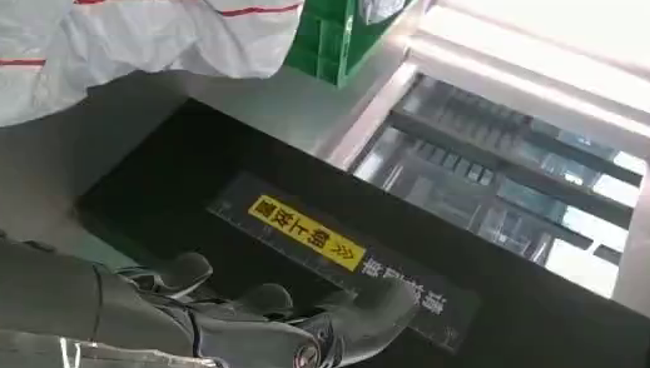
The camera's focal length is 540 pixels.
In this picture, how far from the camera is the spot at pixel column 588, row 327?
364mm or so.
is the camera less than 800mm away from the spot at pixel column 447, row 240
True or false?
true
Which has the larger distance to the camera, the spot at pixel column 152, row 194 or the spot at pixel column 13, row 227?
The spot at pixel column 152, row 194 is deeper.
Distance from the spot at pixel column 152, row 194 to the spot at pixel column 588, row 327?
Just about 316mm.
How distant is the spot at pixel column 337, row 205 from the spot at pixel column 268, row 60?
Around 122mm.
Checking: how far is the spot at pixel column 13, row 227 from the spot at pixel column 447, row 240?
Around 303mm.
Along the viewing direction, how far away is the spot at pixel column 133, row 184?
Depth: 418mm.
